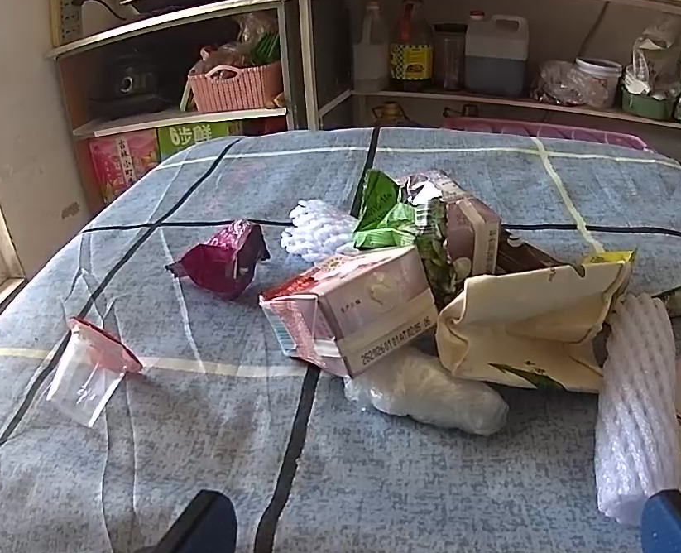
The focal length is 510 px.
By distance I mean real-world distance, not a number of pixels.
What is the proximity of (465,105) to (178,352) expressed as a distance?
1.21 meters

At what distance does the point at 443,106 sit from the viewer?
4.308ft

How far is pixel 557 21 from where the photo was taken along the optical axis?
1.18 m

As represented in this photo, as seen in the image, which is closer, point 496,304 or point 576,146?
point 496,304

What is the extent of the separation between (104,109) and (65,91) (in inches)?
5.25

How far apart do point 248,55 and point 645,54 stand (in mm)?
908

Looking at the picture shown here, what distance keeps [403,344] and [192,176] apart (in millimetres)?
361

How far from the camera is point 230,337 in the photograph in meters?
0.27

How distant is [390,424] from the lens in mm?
209

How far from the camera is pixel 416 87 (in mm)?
1271

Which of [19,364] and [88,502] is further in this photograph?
[19,364]

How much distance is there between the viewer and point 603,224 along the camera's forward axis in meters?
0.34

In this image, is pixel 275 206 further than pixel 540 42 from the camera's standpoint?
No

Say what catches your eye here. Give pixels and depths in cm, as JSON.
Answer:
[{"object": "pink carton", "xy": [353, 310], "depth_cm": 19.2}, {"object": "green wrapper", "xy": [386, 211], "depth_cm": 25.3}, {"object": "maroon wrapper", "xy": [225, 258], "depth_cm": 26.7}, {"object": "cream paper bag", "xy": [531, 323], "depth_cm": 20.1}, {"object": "white foam sleeve", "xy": [639, 410], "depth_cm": 16.0}]

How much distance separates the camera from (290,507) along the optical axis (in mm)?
170

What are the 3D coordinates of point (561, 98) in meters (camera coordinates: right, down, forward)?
(0.532, -0.469, 1.149)

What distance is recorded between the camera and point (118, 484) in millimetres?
185

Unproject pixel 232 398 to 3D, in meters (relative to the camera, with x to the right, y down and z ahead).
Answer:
(-0.052, 0.056, 0.232)
